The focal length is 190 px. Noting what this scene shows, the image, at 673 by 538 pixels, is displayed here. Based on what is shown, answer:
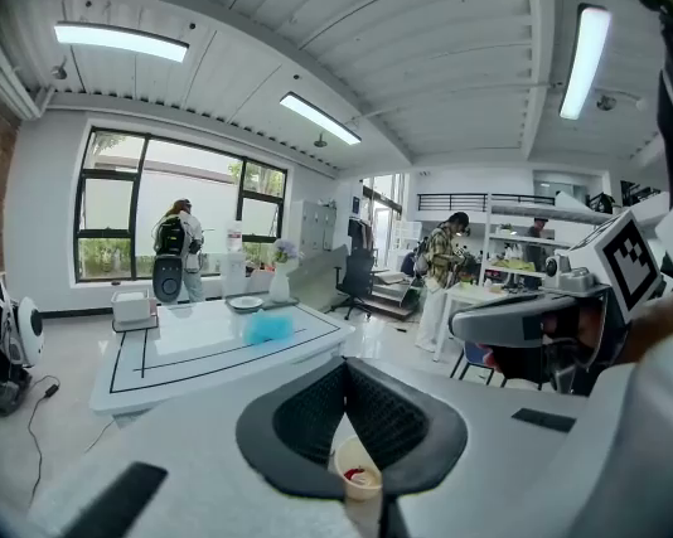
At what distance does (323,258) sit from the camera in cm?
377.5

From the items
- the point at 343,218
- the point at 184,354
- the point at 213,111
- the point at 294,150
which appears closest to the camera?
the point at 184,354

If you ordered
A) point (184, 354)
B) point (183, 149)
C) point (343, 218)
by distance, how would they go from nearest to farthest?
point (184, 354) < point (183, 149) < point (343, 218)

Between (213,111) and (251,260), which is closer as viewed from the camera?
(213,111)

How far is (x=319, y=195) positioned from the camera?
415.1 cm

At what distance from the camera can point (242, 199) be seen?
3.194 metres

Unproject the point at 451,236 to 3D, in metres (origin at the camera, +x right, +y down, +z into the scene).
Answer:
(1.247, -0.353, 1.851)

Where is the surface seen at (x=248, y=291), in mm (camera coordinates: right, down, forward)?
(-715, 187, 1481)

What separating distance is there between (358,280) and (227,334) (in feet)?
8.944

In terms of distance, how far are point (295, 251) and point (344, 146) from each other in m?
3.152

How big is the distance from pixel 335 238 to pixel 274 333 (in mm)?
3695

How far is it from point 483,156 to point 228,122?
13.460 feet

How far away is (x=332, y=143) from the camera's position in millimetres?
3058

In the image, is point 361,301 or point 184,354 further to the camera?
point 361,301

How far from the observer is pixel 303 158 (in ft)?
11.619

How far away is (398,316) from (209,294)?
3.091 m

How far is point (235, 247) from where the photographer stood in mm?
2702

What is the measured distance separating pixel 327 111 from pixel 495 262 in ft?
10.123

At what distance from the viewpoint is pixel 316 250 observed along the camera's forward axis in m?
3.780

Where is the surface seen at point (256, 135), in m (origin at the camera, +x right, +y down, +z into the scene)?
(-1.400, -2.303, 2.757)

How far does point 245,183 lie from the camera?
318.4 cm

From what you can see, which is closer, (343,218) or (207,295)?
(207,295)

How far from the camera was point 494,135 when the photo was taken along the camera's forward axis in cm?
187.4
